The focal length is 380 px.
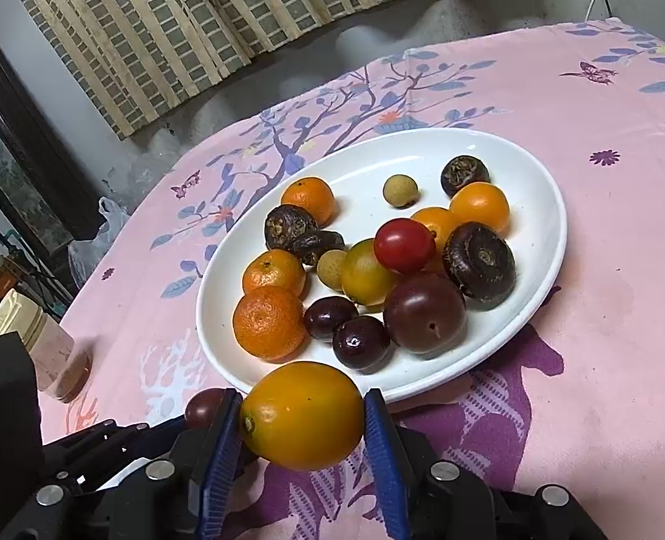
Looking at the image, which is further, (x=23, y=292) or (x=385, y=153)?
(x=23, y=292)

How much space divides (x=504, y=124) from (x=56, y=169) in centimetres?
165.3

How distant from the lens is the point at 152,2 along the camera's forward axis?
2.554 ft

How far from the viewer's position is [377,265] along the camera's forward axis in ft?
0.685

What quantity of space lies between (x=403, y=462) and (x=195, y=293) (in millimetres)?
308

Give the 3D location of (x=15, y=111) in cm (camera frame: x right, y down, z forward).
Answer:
(-127.1, -70.1, 105.3)

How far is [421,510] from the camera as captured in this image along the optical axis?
0.068 metres

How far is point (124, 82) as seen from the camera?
0.985 metres

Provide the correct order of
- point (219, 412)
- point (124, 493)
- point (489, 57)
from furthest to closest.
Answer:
point (489, 57) > point (219, 412) > point (124, 493)

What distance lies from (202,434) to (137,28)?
1.314 metres

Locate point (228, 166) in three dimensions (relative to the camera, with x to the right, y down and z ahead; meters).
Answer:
(-0.151, -0.155, 0.534)

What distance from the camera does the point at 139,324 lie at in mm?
355

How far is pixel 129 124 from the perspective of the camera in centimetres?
116.2

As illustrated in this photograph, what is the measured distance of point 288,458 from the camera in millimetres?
104

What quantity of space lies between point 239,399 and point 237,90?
3.906ft

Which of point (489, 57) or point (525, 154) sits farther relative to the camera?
point (489, 57)

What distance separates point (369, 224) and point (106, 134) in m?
1.450

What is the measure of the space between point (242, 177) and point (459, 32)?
31.42 inches

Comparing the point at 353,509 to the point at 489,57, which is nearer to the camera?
the point at 353,509

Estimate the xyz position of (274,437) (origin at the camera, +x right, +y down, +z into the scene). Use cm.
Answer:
(-1.7, 4.9, 10.3)

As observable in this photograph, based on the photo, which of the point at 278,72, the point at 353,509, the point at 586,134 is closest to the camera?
the point at 353,509

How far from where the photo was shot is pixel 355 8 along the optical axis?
2.658 feet

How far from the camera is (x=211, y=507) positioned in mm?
67
